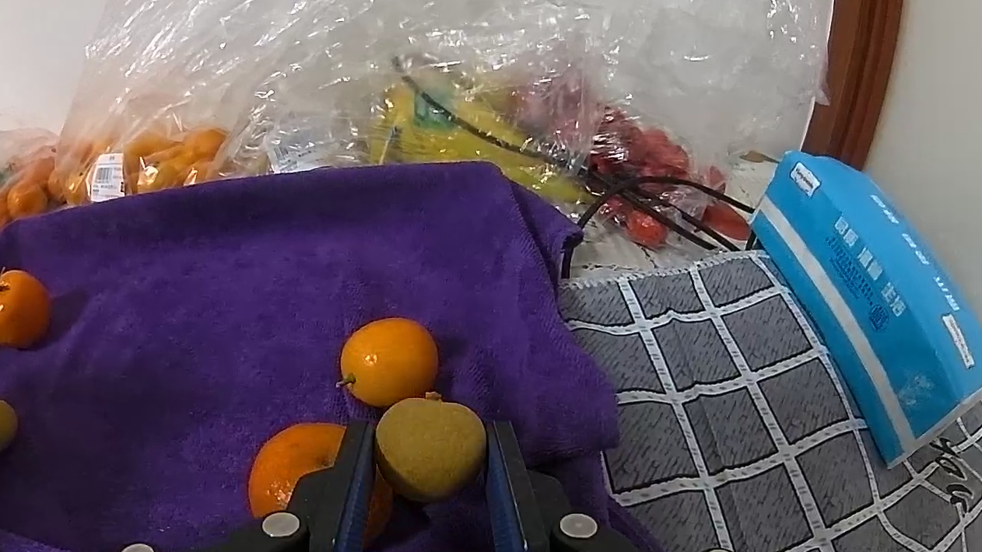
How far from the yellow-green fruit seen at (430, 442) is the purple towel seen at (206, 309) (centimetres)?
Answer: 15.6 cm
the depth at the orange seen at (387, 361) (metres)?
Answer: 0.159 m
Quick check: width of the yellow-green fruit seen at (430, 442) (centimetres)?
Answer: 2.6 cm
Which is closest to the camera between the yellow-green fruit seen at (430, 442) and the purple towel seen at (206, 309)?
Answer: the yellow-green fruit
